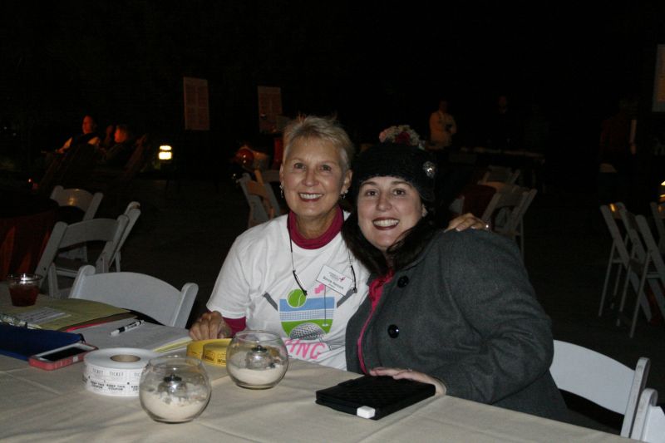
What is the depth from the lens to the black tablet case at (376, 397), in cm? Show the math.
Edges: (316, 391), (432, 396)
Physical size across the line of sight: about 25.1 cm
Size in pixels = sqrt((432 - 316)^2 + (396 - 391)^2) = 116 px
Focal length: about 730 px
Distance from the camera = focal length * physical size / size in pixels = 730 * 25.1 / 116 = 158.0 cm
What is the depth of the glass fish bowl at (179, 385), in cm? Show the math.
Edges: (138, 389), (211, 389)
Physical size across the line of sight: about 14.2 cm
Size in pixels = 211 - 138 = 73 px
Distance from the camera = focal length * physical size / size in pixels = 730 * 14.2 / 73 = 142.0 cm
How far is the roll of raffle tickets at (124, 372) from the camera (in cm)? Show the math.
Edges: (83, 357), (155, 357)
Physical size across the line of sight: about 15.7 cm
Size in pixels = 155 - 83 = 72 px
Distance from the camera = focal length * physical size / size in pixels = 730 * 15.7 / 72 = 159.2 cm
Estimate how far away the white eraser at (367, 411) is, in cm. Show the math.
Edges: (356, 410), (375, 414)
Physical size across the line of sight: about 4.0 cm
Size in pixels = sqrt((375 - 356)^2 + (414 - 410)^2) = 19 px
Distance from the camera = focal length * physical size / size in pixels = 730 * 4.0 / 19 = 153.7 cm
